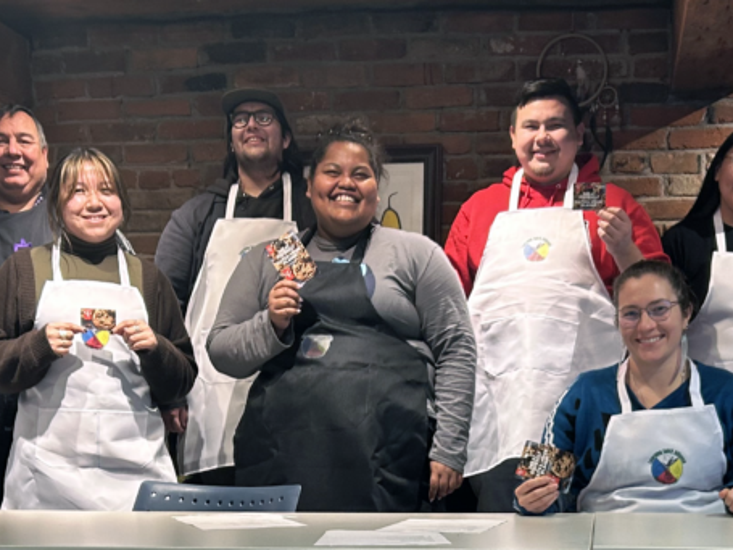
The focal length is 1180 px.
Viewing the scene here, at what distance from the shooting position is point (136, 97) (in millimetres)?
4724

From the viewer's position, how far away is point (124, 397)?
133 inches

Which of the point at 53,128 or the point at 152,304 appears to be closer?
the point at 152,304

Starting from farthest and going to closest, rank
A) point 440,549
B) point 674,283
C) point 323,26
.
point 323,26 > point 674,283 > point 440,549

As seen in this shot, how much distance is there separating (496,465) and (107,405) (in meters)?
1.16

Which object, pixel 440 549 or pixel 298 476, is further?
pixel 298 476

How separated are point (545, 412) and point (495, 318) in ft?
1.05

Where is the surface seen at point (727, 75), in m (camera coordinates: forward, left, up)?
(4.18, -1.27, 0.70)

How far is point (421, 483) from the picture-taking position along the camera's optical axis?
3.29 m

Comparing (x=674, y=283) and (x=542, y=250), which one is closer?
(x=674, y=283)

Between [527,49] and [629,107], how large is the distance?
44 cm

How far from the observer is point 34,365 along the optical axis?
3.23m

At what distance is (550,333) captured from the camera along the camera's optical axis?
3.58 m

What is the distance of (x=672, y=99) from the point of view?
4.46m

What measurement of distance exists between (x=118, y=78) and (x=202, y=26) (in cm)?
40

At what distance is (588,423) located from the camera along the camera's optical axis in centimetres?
301

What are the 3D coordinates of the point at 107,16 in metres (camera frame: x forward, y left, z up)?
(4.67, 1.04, 1.03)

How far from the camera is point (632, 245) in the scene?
137 inches

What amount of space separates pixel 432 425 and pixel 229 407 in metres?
0.71

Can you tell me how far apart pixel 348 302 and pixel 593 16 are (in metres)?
1.86

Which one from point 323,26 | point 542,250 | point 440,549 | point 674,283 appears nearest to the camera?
point 440,549

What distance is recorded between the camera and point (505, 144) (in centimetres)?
453

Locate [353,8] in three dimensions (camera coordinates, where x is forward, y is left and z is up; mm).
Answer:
(4583, 51, 1035)
